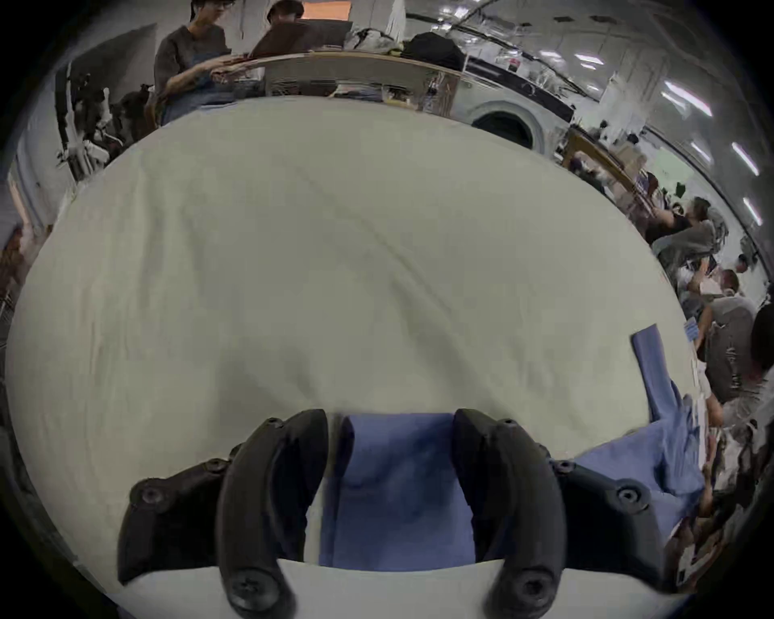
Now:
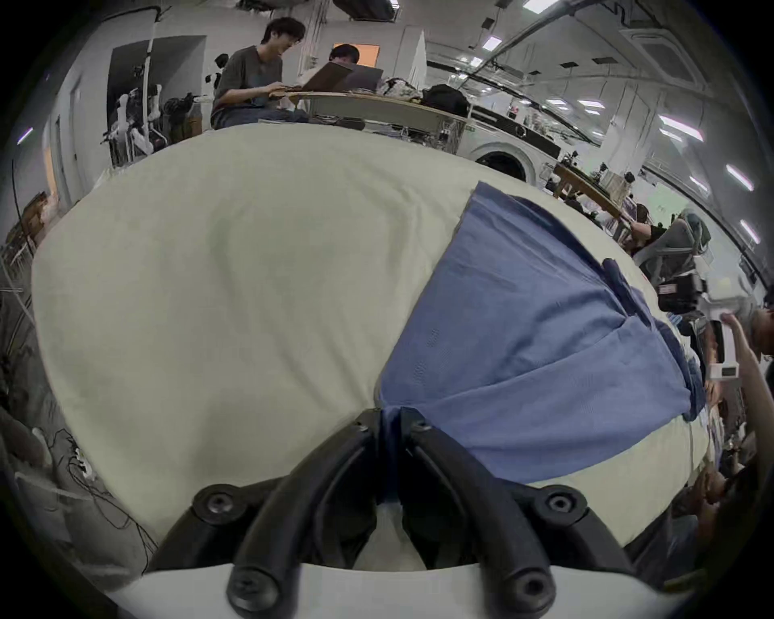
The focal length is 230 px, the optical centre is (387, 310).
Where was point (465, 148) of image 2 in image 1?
[460, 106]
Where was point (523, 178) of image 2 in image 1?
[529, 143]
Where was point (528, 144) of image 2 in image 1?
[536, 104]
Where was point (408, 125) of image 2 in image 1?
[388, 82]
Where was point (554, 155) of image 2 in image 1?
[566, 118]
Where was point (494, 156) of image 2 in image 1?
[495, 117]
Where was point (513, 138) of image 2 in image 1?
[519, 96]
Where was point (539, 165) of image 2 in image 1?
[549, 129]
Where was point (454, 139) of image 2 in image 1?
[446, 95]
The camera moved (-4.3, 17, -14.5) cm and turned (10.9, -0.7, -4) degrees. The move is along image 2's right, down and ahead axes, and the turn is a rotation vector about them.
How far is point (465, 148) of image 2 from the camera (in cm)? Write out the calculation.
Same point in image 1: (460, 106)
Lens distortion: too large to triangulate
Estimated depth: about 98.5 cm
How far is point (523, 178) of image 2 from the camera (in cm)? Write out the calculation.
Same point in image 1: (529, 143)
Lens distortion: too large to triangulate
Estimated depth: about 105.0 cm
